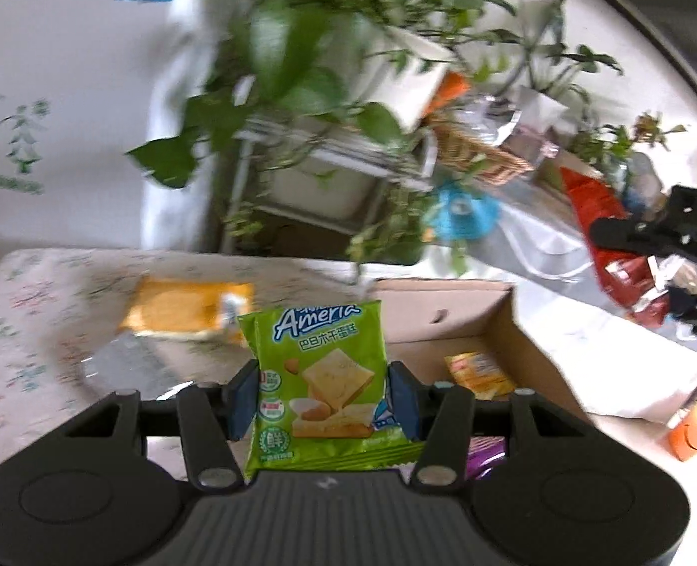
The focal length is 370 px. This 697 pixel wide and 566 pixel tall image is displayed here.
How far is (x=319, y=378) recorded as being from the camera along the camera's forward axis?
0.433 ft

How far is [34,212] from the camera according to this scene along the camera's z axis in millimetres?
339

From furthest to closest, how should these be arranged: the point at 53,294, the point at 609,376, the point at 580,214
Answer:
1. the point at 609,376
2. the point at 53,294
3. the point at 580,214

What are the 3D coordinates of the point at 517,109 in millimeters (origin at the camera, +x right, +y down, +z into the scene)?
(309, -310, 569)

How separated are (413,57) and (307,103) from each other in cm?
11.0

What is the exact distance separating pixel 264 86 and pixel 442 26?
29.6cm

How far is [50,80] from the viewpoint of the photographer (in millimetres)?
248

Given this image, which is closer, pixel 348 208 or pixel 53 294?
pixel 53 294

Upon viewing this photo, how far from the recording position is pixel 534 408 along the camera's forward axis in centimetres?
8.6

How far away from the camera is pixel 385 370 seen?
13.5cm

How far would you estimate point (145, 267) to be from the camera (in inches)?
14.58

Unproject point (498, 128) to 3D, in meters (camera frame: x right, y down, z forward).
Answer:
(0.275, -0.278, 0.596)

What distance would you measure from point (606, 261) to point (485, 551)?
0.168 m

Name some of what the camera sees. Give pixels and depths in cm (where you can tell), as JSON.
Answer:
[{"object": "floral tablecloth", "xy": [7, 319]}, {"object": "open cardboard box", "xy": [506, 324], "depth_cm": 40.7}, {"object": "orange packet", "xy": [187, 308], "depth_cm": 29.2}, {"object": "green snack packet", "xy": [322, 389], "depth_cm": 13.0}, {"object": "yellow packet", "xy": [479, 374], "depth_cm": 35.5}]

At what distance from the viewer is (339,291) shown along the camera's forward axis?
450mm

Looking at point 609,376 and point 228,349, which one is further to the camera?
point 609,376

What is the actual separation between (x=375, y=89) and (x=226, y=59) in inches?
8.48

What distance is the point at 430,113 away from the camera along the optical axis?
1.669 ft
